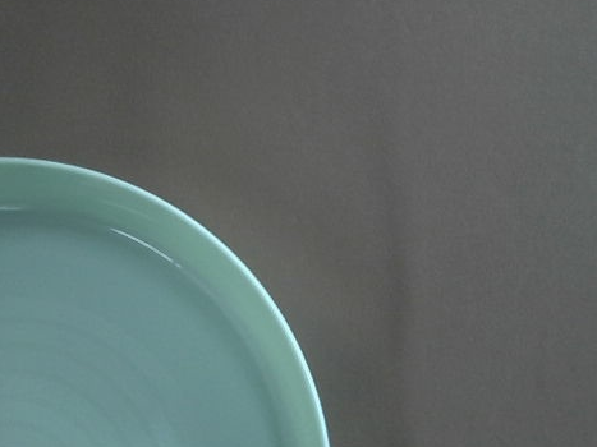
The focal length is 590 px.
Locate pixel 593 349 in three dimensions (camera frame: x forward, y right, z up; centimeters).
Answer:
(18.1, 8.8, -3.8)

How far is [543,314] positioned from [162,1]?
15.4 centimetres

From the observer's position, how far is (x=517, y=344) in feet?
0.594

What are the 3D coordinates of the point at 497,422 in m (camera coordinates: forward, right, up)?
(0.179, 0.059, -0.059)

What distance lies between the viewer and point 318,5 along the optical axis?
188 mm

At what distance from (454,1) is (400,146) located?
5.0 centimetres

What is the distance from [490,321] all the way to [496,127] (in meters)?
0.060

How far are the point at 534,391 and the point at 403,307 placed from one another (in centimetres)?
4.6

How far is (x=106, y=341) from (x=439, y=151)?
0.116 m

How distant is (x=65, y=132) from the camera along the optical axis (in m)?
0.188

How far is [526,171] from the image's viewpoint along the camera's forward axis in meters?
0.184

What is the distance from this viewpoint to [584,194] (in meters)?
0.184

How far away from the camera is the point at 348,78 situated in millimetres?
186

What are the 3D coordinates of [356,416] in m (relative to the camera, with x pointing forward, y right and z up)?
(0.179, 0.017, -0.058)

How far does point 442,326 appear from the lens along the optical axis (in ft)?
0.592

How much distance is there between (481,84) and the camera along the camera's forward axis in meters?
0.186

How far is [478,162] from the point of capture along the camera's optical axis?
0.184 m

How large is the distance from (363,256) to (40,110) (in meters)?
0.113
